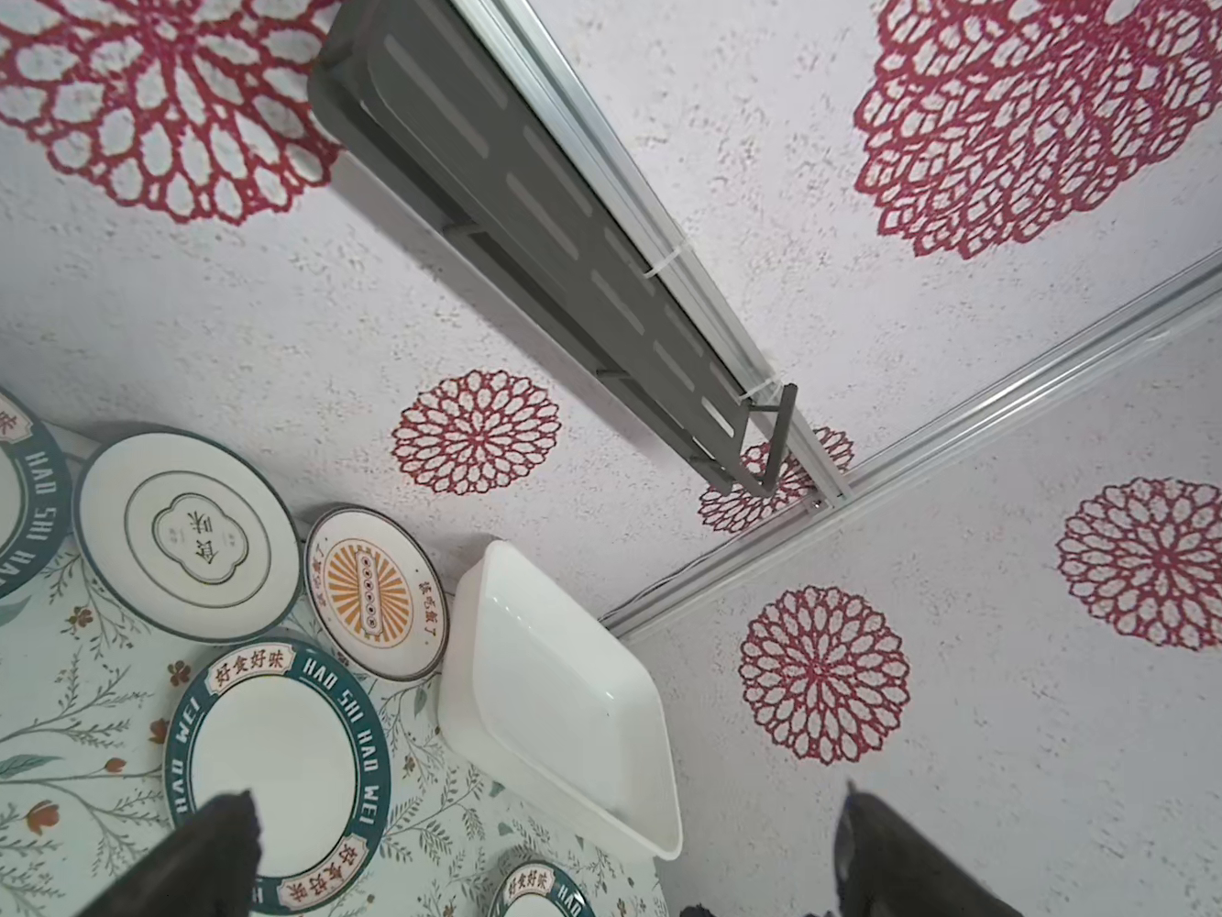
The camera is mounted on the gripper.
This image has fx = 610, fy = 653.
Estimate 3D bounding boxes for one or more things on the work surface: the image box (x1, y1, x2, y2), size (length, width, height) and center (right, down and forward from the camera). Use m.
1. white plate: [76, 432, 300, 642]; [0.156, 0.154, 0.017]; [-0.331, 0.059, 0.459] m

